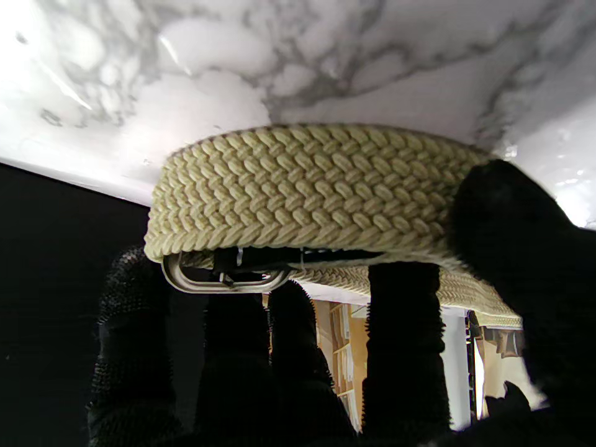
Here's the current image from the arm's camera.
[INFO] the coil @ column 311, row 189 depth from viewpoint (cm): 8.1
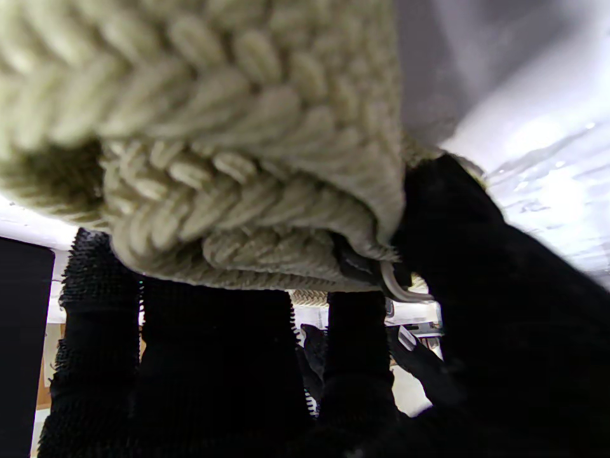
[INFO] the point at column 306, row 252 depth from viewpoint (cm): 8.1
